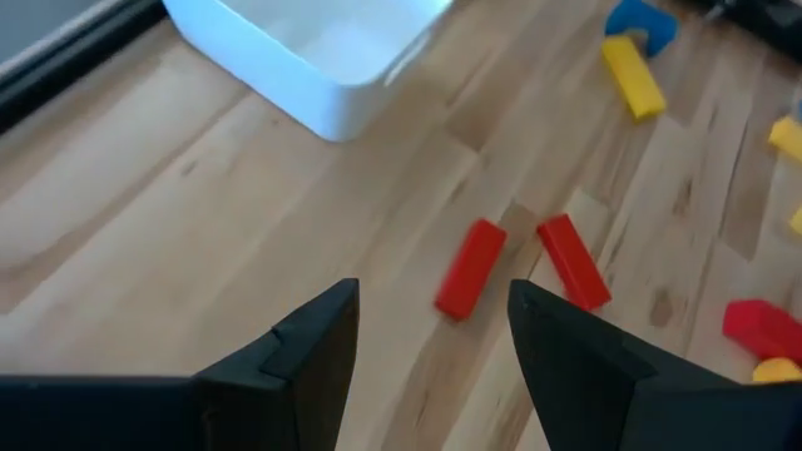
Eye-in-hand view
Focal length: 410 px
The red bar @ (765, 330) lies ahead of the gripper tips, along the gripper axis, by 17 centimeters.
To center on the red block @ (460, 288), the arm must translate right.
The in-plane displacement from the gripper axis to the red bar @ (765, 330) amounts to 27 centimeters to the right and 12 centimeters down.
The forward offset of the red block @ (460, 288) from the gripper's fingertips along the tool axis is 16 centimeters.
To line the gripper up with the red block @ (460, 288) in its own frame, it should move 3 centimeters to the right and 8 centimeters down.
